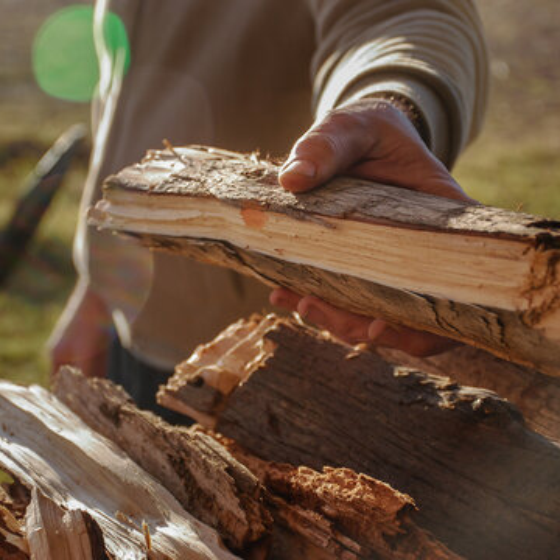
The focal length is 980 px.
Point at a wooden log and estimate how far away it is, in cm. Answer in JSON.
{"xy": [173, 458], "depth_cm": 64.2}
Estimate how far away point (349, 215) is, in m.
0.587
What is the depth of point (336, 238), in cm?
59.7
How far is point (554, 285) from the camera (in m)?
0.511
